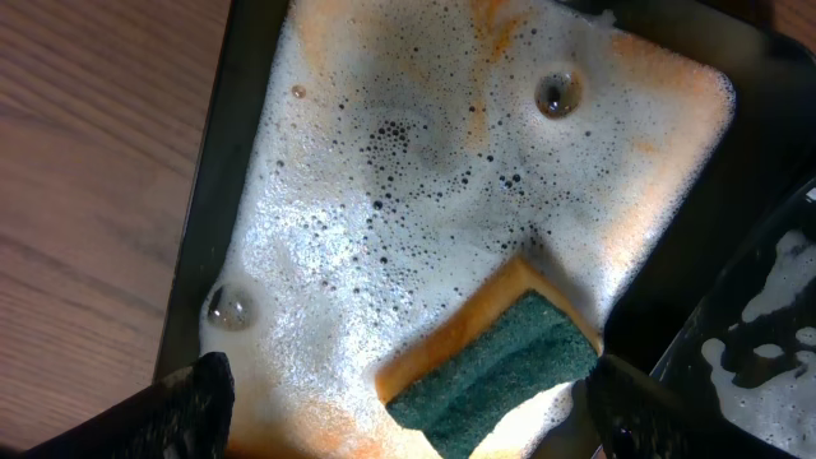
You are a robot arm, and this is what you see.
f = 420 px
How far left or right should I steer the arm to line up with the green sponge? Reply in plain English. Maybe 5.0 cm to the right.
Would the gripper still be short of the green sponge after advancing 11 cm in the direction it points? Yes or no? no
